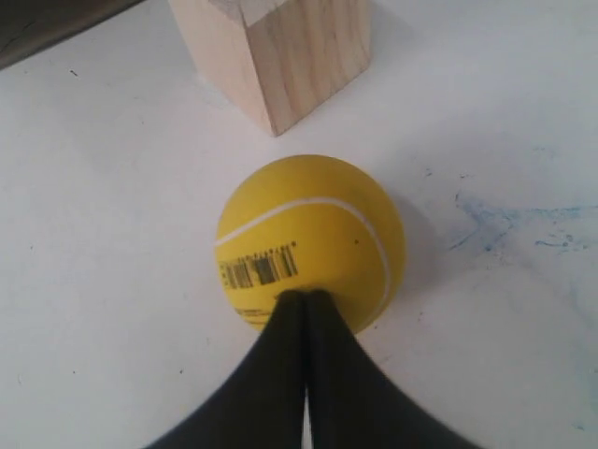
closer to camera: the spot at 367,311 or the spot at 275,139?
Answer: The spot at 367,311 is nearer.
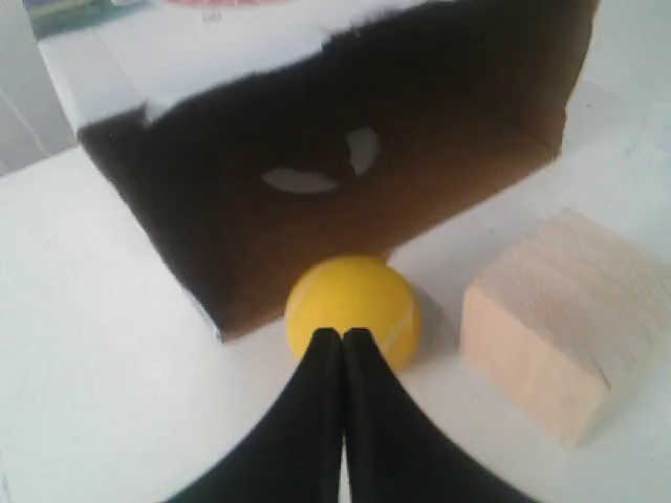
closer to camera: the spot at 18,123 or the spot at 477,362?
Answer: The spot at 477,362 is nearer.
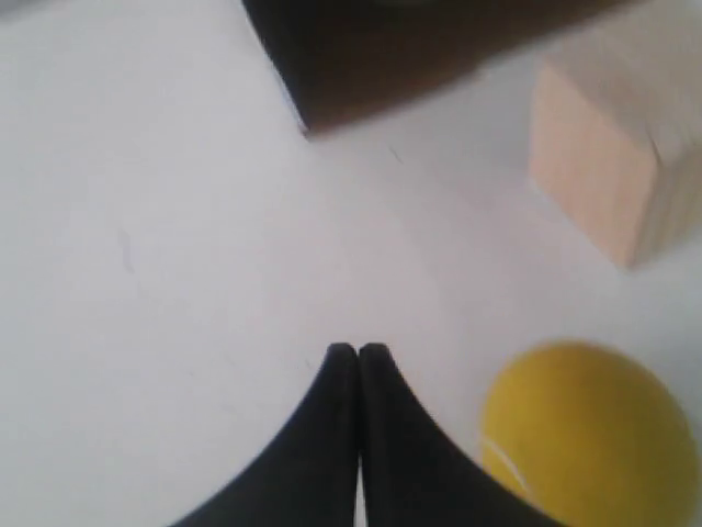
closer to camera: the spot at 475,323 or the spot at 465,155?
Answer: The spot at 475,323 is nearer.
